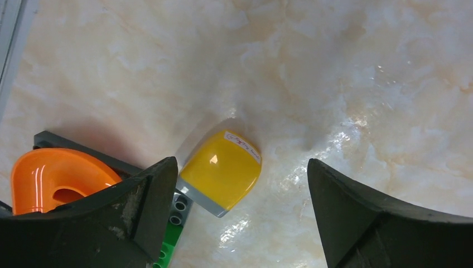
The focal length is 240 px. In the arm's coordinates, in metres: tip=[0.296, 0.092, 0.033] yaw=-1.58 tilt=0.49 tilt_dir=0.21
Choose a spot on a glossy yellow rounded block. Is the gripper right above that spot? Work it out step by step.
Glossy yellow rounded block: at (222, 170)
Where the gripper would land: (240, 165)
Error right in the image ~ -0.011 m
Error up in the image ~ -0.004 m
Image right, in the arm's axes = (cos(yaw), sin(yaw)) = (cos(-1.58), sin(-1.58)) = (-0.009, -1.000)
Image up, in the arm's axes = (-sin(yaw), cos(yaw)) = (1.000, -0.009)
Move = error right * image right + error up * image up = -0.011 * (-0.009, -1.000) + (-0.004) * (1.000, -0.009) = (-0.004, 0.011) m
Goal = tip + move = (0.296, 0.092) + (-0.004, 0.011) = (0.292, 0.103) m
Length of the move = sqrt((-0.004)**2 + 0.011**2) = 0.012 m
Lined up (within 0.02 m)? 0.012 < 0.02, so yes
